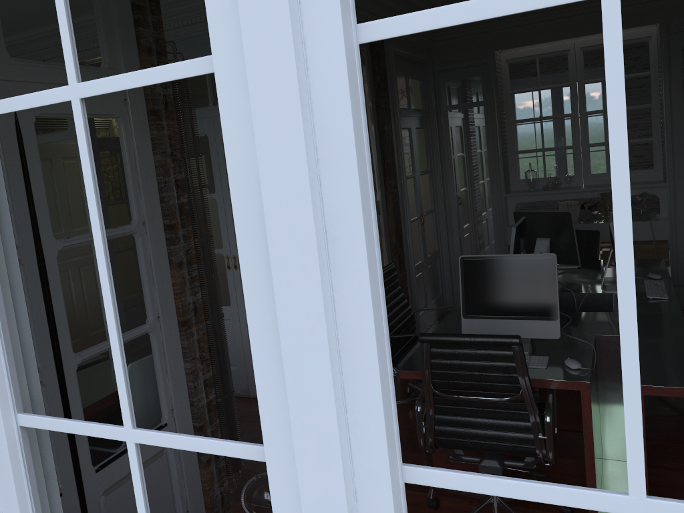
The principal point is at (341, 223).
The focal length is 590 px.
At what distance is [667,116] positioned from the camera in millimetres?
5404

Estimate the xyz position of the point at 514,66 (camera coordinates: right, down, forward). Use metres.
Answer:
(1.82, -1.66, 6.25)

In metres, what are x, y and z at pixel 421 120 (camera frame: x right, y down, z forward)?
(0.80, -1.04, 5.96)

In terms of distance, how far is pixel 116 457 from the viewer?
2.35 metres

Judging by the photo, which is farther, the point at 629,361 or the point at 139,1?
the point at 139,1

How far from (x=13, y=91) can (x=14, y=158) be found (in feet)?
0.75

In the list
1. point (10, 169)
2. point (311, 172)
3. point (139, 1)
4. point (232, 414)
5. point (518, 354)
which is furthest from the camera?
point (232, 414)

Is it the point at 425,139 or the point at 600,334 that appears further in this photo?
the point at 425,139

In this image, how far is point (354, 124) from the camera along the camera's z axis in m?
0.69

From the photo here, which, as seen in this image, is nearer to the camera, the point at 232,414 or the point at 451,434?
the point at 451,434

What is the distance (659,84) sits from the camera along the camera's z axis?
5689mm

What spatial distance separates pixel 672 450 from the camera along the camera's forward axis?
3255mm

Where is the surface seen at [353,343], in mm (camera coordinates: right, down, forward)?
(14, 148, 728)

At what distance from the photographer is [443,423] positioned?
2657mm

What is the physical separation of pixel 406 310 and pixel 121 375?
128 inches

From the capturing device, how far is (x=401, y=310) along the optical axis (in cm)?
400

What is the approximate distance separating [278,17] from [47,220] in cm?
174

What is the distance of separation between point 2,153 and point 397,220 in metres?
3.47

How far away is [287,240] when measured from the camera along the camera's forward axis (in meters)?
0.73

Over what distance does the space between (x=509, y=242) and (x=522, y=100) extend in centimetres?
151

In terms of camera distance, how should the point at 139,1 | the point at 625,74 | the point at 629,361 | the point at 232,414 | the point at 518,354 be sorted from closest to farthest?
the point at 629,361 → the point at 518,354 → the point at 139,1 → the point at 232,414 → the point at 625,74

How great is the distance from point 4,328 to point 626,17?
582 centimetres

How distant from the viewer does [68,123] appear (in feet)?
7.31
